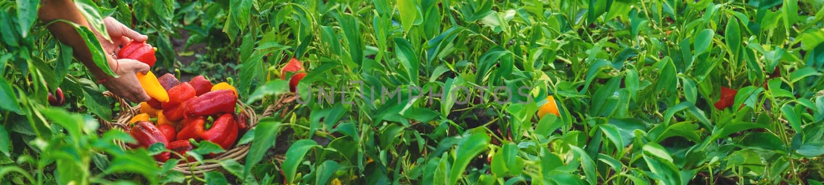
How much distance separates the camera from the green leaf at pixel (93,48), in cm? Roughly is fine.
around 200 cm
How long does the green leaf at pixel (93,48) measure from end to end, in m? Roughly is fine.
around 0.13 m
